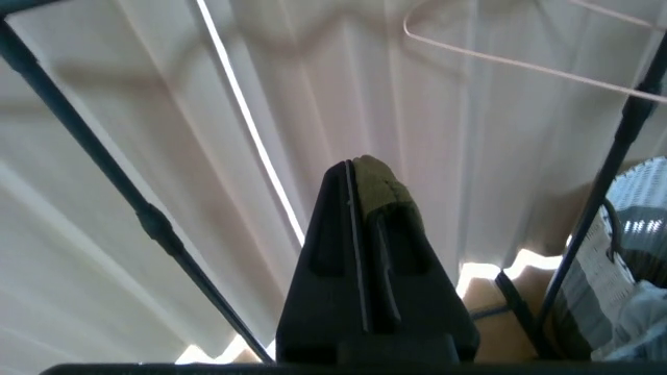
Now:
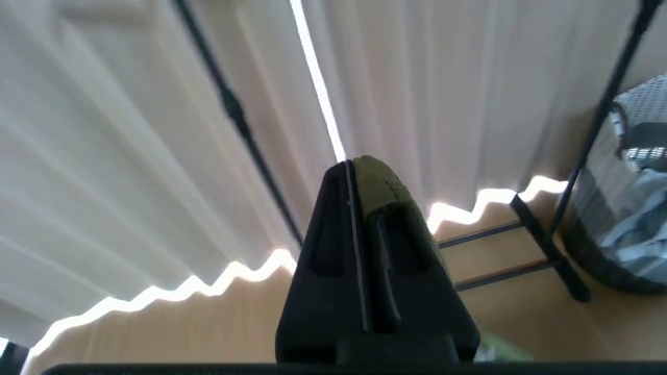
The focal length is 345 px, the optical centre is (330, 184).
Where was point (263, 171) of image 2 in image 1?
[202, 283]
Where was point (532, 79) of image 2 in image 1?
[513, 163]
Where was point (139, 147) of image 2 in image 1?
[71, 238]
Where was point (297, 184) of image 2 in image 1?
[259, 267]
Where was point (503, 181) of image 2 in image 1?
[487, 258]
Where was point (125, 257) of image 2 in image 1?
[63, 345]
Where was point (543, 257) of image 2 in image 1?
[532, 352]
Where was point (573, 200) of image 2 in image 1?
[563, 287]
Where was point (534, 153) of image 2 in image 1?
[519, 231]
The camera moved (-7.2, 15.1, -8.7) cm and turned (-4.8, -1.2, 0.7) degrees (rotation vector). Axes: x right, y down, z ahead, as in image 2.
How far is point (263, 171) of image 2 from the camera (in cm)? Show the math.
In image 1: (202, 283)
Lens distortion: small
Without the rotation = (202, 283) rotated by (4.8, 1.2, -0.7) degrees = (214, 253)
Shift in y = 253 - 171 = 82 px
Pixels from centre = 253 - 184 = 69 px
Depth = (focal length · move down - pixels from centre · move ahead) / shift = (345 · 15.1 - 69 · (-8.7)) / 82 = (5209.5 - (-600.3)) / 82 = 5809.8 / 82 = 70.9 cm
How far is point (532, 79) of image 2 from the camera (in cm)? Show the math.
In image 1: (513, 163)
Lens distortion: small
Without the rotation = (513, 163) rotated by (4.8, 1.2, -0.7) degrees = (524, 131)
Shift in y = 131 - 79 = 52 px
Pixels from centre = 131 - 184 = -53 px
Depth = (focal length · move down - pixels from centre · move ahead) / shift = (345 · 15.1 - (-53) · (-8.7)) / 52 = (5209.5 - 461.1) / 52 = 4748.4 / 52 = 91.3 cm
